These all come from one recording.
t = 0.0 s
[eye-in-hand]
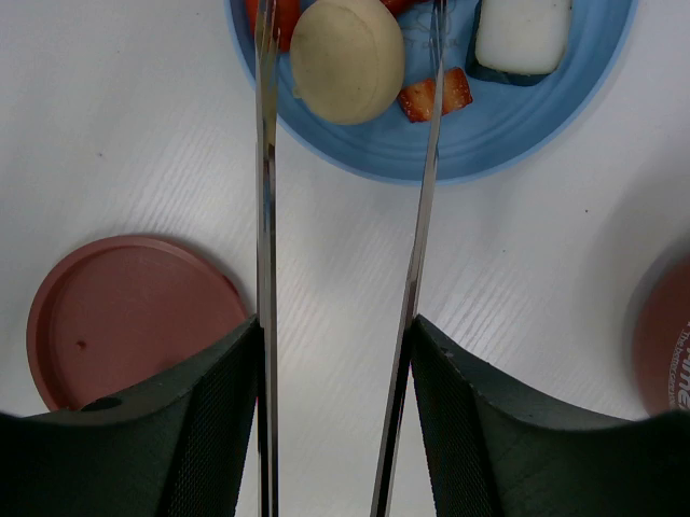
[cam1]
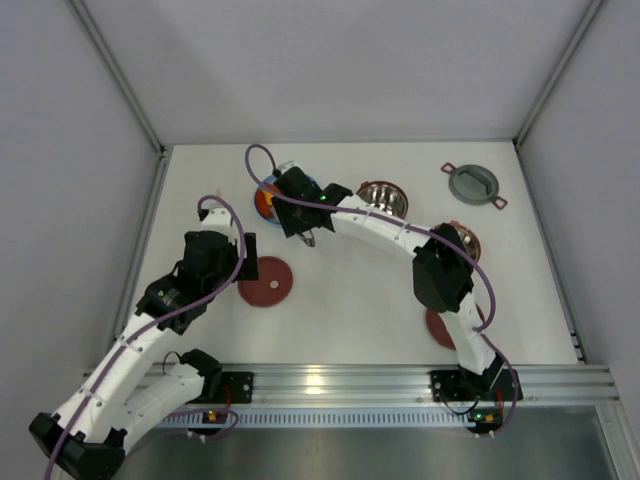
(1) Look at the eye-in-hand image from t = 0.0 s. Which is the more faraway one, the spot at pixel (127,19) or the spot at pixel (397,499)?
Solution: the spot at pixel (397,499)
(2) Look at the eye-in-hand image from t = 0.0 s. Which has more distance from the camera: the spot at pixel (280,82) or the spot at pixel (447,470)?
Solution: the spot at pixel (280,82)
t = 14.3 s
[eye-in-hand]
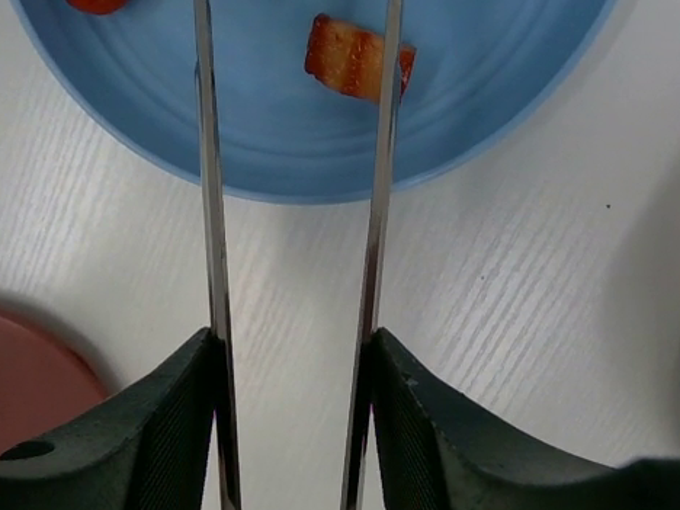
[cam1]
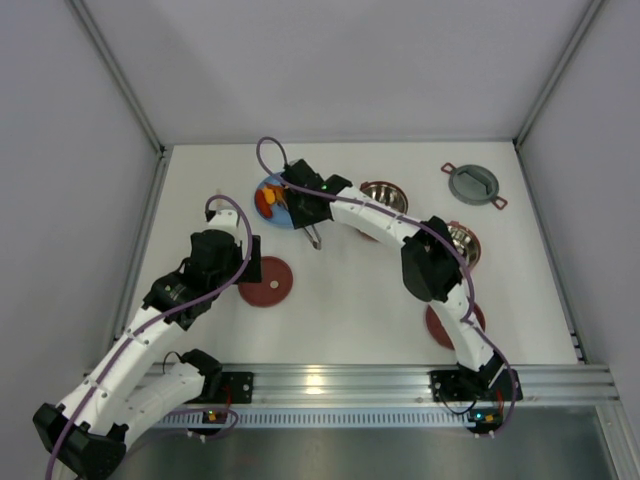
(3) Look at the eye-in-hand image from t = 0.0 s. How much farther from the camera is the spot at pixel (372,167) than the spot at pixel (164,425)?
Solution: around 16.0 cm
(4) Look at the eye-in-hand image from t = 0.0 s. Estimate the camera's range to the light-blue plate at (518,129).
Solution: around 22.4 cm
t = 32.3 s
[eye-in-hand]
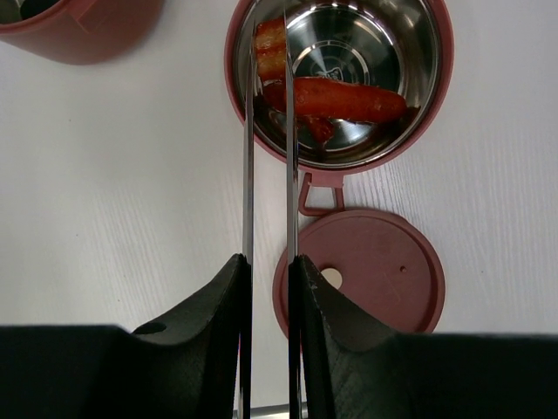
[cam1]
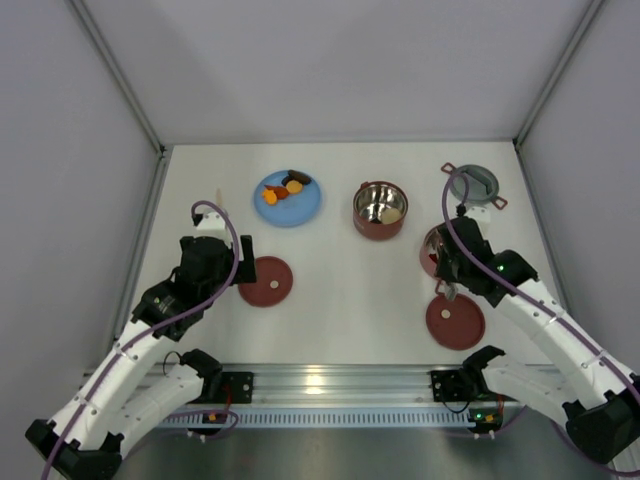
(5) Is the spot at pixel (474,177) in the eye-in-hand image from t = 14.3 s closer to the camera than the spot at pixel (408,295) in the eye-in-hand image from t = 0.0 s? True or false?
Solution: true
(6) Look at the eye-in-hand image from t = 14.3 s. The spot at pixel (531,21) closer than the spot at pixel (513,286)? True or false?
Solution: true
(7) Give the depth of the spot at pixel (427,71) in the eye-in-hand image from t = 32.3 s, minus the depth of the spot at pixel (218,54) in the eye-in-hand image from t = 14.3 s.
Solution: 3.3 cm
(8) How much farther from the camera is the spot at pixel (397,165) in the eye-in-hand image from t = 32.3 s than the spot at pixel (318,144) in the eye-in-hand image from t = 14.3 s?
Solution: 8.2 cm
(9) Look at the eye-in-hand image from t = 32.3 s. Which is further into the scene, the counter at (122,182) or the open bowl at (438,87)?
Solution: the counter
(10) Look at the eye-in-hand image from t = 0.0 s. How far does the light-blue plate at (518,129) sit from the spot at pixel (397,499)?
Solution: around 23.8 cm
